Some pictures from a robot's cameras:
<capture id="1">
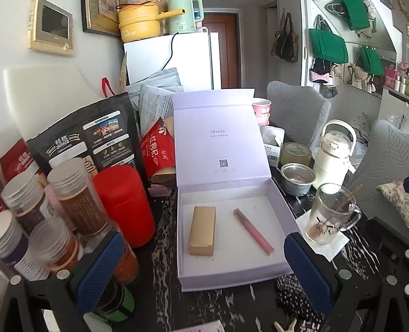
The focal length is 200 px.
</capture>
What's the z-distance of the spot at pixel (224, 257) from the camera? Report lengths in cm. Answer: It's roughly 33.4 centimetres from the lens.
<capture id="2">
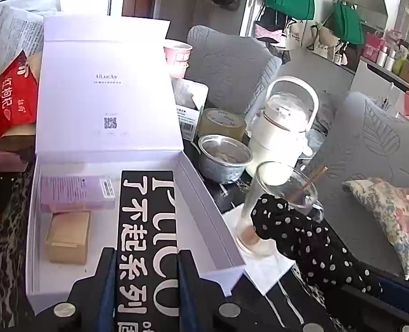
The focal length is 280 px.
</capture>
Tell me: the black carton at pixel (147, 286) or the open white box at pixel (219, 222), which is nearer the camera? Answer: It's the black carton.
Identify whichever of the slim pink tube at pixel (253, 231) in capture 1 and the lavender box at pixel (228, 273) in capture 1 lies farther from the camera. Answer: The farther one is the slim pink tube.
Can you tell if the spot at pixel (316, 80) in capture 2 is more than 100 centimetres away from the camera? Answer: Yes
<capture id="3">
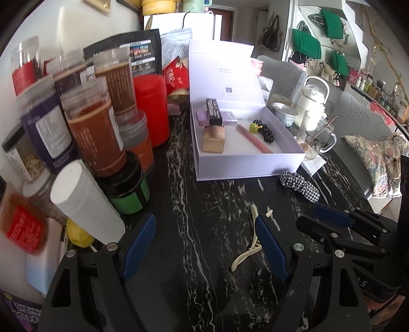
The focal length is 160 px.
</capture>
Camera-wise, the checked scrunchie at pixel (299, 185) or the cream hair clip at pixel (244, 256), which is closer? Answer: the cream hair clip
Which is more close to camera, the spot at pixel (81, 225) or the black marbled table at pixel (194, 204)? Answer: The spot at pixel (81, 225) sits closer.
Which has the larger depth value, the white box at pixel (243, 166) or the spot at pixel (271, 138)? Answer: The spot at pixel (271, 138), it's more distant.
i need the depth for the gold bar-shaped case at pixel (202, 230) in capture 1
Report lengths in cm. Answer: Roughly 34.8 centimetres from the viewpoint.
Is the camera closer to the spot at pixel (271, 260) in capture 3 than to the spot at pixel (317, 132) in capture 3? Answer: Yes
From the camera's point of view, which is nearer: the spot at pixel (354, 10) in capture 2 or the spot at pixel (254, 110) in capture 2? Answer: The spot at pixel (254, 110) in capture 2 is the nearer one.
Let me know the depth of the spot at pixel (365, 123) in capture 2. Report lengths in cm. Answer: Roughly 60.8 centimetres from the viewpoint.
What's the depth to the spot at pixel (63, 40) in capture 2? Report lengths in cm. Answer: I'd say 41.3 centimetres.
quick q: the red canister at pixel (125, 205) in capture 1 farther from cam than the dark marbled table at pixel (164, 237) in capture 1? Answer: No
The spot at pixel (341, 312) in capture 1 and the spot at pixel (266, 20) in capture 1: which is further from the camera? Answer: My answer is the spot at pixel (266, 20) in capture 1.
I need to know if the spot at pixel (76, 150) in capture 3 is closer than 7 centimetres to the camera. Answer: No
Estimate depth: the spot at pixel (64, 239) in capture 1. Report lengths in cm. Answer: 16.2 centimetres.
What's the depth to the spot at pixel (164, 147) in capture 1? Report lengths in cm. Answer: Its depth is about 47.9 centimetres.
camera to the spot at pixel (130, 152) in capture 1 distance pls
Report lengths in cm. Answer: Its depth is about 40.5 centimetres.
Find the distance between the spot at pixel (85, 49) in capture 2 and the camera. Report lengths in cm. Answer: I'd estimate 42.6 centimetres.
